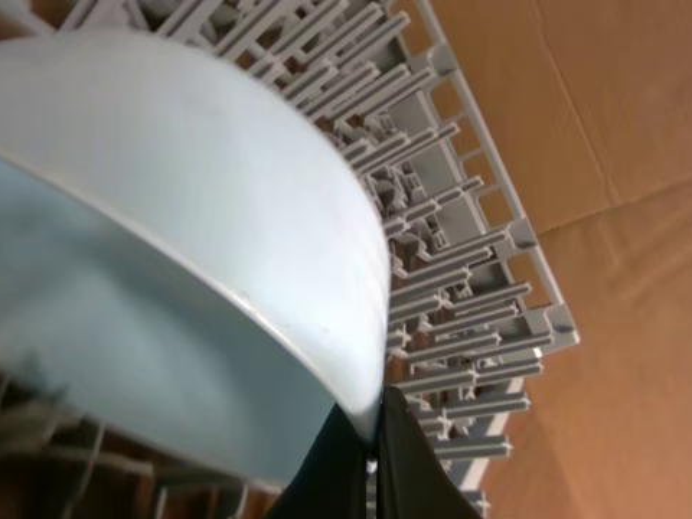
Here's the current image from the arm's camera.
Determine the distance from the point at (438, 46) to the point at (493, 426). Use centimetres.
36.9

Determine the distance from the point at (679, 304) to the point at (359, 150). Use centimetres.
37.1

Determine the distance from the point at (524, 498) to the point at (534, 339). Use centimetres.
18.7

